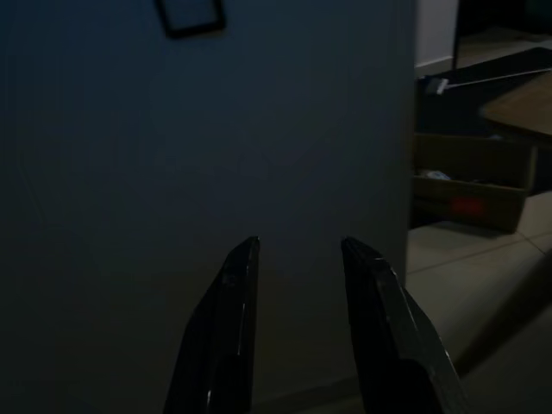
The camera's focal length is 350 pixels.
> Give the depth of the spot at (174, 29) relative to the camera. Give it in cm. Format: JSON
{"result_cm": 34.5}
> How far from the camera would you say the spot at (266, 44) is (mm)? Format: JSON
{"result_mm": 367}
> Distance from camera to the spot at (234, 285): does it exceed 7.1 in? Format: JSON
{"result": false}
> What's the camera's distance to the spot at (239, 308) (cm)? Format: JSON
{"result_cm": 7.6}
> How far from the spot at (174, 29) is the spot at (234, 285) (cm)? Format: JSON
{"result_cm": 34.1}
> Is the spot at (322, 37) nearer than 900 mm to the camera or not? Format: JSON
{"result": true}
